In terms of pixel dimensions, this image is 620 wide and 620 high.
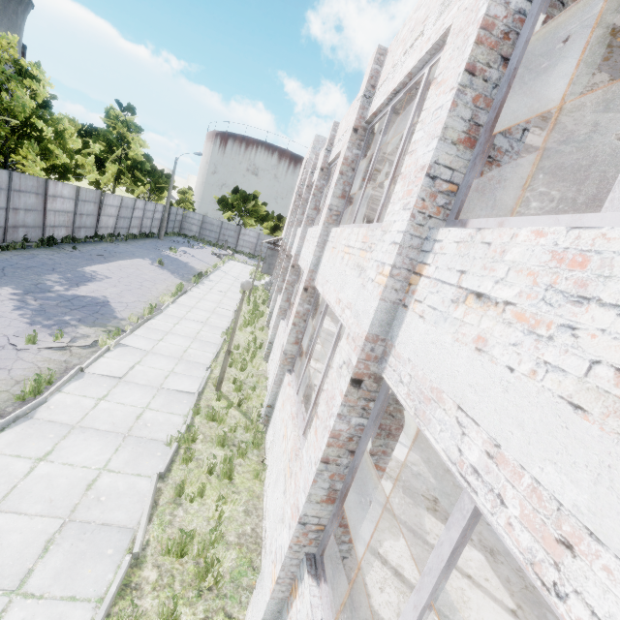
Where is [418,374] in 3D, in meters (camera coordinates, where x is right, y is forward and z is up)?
(0.76, 2.16, -0.45)

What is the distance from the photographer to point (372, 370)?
2.84 m

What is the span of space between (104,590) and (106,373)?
18.1ft

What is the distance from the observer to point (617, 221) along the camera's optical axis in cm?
129

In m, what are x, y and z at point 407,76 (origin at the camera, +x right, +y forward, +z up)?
(1.39, 4.43, 3.34)

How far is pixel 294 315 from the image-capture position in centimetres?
730

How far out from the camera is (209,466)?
6.26 m

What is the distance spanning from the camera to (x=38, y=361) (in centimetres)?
800

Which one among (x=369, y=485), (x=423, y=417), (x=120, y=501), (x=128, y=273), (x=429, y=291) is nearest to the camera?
(x=423, y=417)

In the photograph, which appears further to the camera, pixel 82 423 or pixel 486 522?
pixel 82 423

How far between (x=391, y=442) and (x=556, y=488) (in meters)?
2.04

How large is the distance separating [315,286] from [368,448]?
15.3 ft

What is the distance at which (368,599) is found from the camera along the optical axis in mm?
3729

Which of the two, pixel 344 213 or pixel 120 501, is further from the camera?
pixel 344 213

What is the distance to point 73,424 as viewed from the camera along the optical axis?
641 cm

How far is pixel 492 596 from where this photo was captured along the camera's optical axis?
4262mm

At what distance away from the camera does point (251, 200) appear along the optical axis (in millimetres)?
47875

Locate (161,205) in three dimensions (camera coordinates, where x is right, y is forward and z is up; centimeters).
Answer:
(-1779, 3709, 1246)

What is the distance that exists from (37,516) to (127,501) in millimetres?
1160

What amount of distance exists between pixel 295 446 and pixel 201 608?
233 cm

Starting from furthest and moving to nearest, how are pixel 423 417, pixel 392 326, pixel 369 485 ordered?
pixel 369 485 → pixel 392 326 → pixel 423 417

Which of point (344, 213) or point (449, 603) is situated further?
point (344, 213)

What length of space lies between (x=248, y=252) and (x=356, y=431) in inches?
1913
